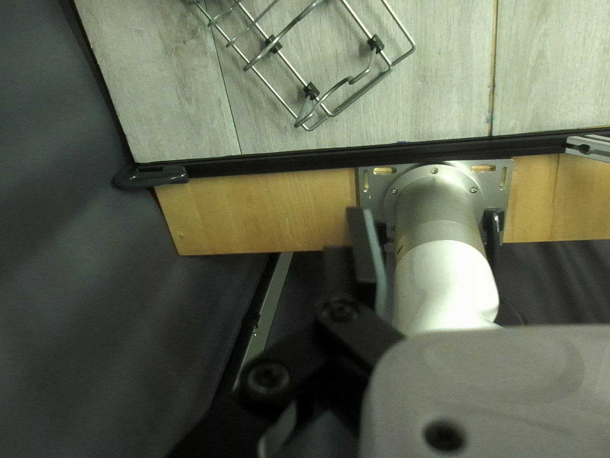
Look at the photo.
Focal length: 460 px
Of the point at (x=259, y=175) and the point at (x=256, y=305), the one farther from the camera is the point at (x=256, y=305).
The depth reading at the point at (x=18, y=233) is 45.7 centimetres.
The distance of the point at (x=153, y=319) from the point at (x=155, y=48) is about 35.0 centimetres.
